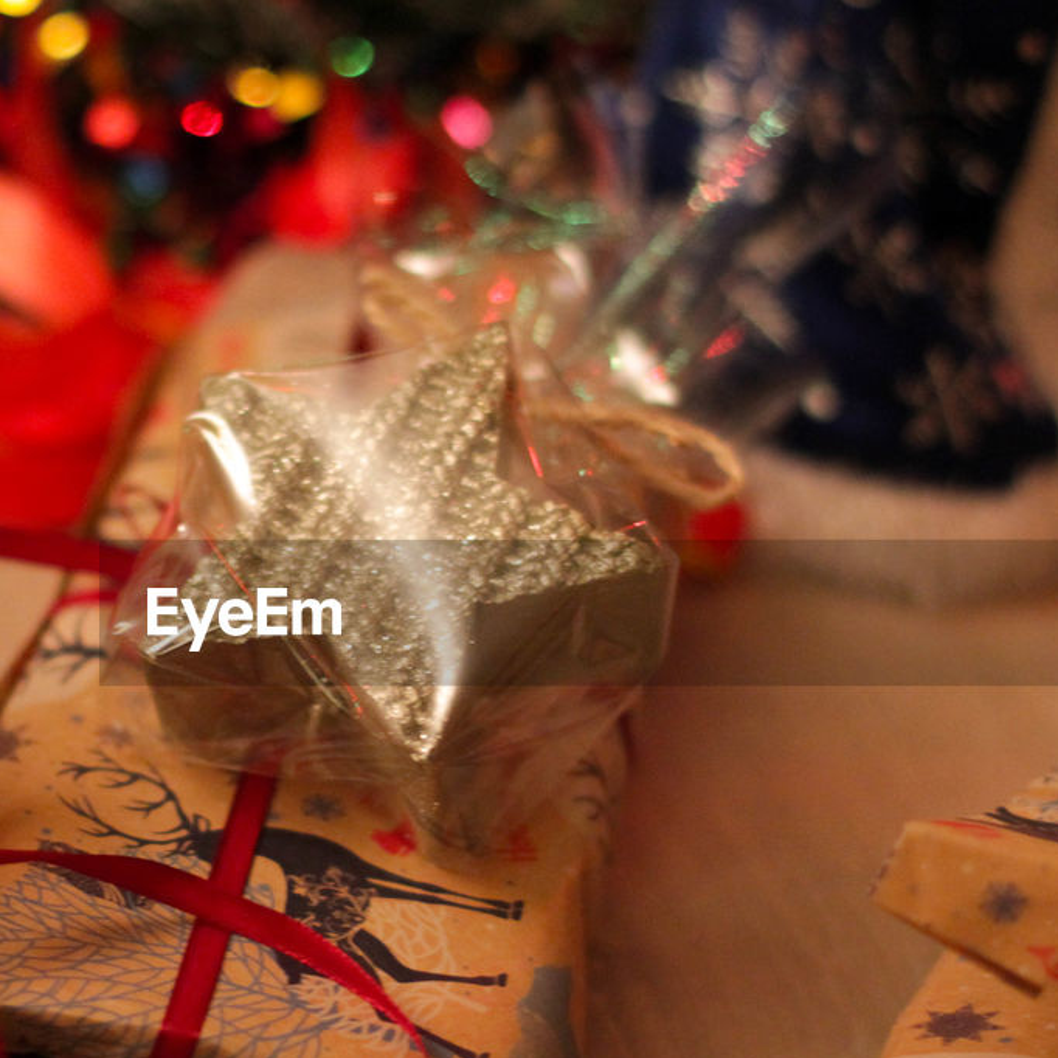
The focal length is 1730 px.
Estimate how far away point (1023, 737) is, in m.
0.409
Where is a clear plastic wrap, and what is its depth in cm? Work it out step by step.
Pixel: (399, 585)
Endpoints: (149, 553), (666, 621)
Span in pixels = √((666 − 149)² + (621 − 553)²) = 521 px
True span ≈ 9.0 cm
Depth = focal length × true span ÷ span in pixels = 1730 × 9.0 ÷ 521 = 29.9 cm
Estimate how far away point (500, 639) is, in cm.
29.1
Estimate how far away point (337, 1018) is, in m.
0.289
